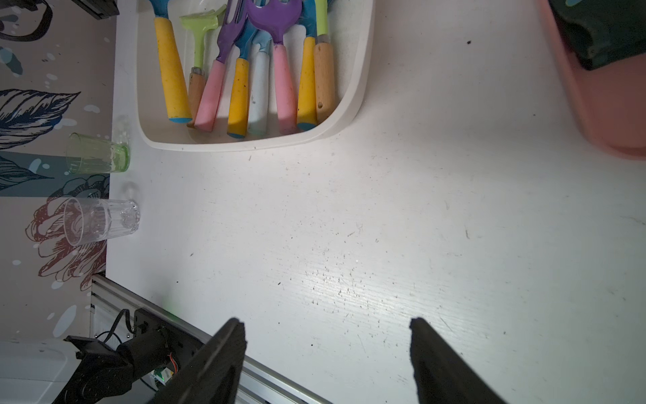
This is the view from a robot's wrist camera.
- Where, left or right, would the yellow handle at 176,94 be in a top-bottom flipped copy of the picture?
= left
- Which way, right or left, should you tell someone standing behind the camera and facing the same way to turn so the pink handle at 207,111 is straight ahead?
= left
